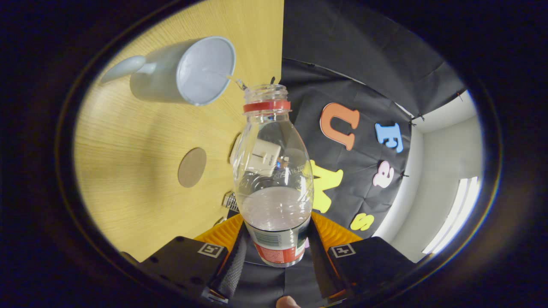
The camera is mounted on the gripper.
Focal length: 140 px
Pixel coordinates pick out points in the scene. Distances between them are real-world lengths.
1. The spot at (x=314, y=63) from the spot at (x=334, y=199), distance?
about 114.2 centimeters
2. Who's closer to the camera, the spot at (x=324, y=59) or the spot at (x=305, y=226)?
the spot at (x=305, y=226)
3. Straight-line distance, the spot at (x=386, y=168) to the spot at (x=217, y=237)?
about 132.7 centimeters
